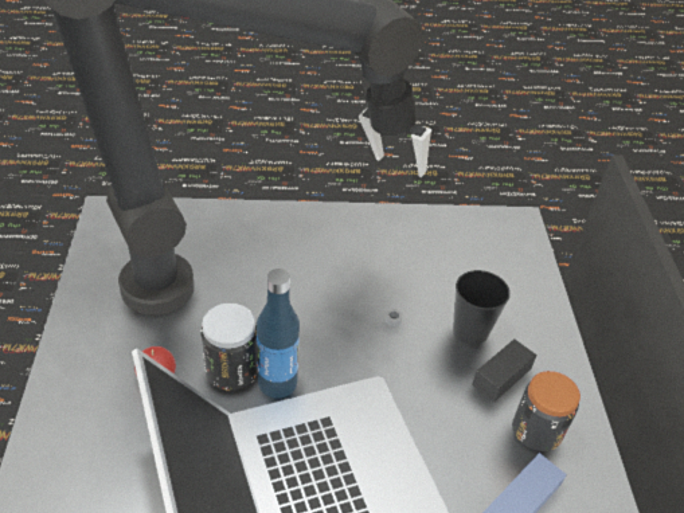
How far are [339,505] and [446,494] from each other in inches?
5.94

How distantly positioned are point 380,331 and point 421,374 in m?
0.102

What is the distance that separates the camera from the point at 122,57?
0.936 metres

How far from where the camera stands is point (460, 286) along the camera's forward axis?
120.4 cm

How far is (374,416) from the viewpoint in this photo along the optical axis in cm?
110.0

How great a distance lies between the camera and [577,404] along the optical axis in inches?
40.64

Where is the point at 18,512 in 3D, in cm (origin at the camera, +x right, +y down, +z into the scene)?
(-42.4, 33.6, 96.9)

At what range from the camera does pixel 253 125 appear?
8.965 feet

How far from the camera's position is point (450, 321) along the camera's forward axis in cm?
125.8

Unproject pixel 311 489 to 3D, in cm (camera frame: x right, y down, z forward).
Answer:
(-4.2, 31.3, 100.9)

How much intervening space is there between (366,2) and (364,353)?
535 millimetres

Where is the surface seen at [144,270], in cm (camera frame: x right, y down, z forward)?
(-31.3, 2.2, 118.4)

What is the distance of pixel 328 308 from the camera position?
126.1 centimetres

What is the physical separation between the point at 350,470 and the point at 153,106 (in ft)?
6.777

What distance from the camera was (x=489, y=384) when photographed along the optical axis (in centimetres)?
113.5

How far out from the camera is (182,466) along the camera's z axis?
33.47 inches
